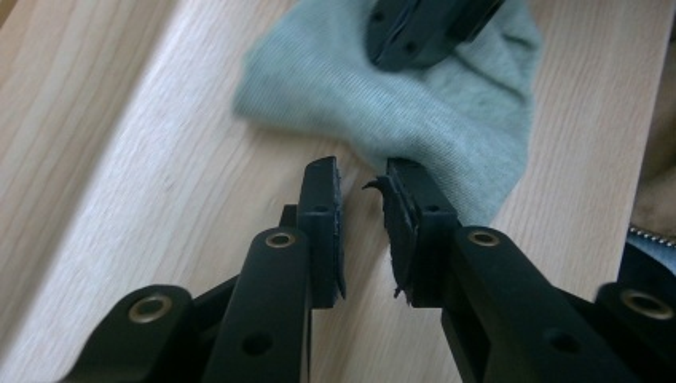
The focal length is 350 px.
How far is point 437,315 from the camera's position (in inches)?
4.39

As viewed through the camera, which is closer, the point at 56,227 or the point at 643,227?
the point at 56,227

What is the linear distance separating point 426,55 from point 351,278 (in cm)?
6.9

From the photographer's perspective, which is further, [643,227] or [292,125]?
[643,227]

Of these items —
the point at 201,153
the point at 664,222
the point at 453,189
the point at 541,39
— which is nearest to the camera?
the point at 453,189

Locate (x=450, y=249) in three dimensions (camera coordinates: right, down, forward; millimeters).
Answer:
(24, 12, 73)

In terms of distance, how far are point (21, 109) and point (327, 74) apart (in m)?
0.092

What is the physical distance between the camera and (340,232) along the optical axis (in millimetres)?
83

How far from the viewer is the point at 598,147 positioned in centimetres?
12.8

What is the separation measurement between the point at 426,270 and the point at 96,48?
11.7 cm

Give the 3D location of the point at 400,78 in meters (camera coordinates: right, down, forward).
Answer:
(0.017, -0.031, 0.095)

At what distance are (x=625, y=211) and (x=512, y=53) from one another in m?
0.072

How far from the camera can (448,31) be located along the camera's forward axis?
0.292ft

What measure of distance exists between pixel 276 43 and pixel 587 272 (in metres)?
0.128

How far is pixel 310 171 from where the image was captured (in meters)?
0.091

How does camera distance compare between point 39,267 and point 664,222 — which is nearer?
point 39,267

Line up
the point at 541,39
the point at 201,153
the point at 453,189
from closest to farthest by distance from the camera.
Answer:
the point at 453,189
the point at 201,153
the point at 541,39

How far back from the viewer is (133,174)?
10.4 centimetres

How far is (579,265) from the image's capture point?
4.76 inches

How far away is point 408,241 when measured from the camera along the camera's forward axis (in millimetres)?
77

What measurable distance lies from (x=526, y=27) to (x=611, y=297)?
0.331 ft

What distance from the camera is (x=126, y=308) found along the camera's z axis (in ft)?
0.188

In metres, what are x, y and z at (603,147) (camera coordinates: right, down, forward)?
(0.099, -0.017, 0.128)
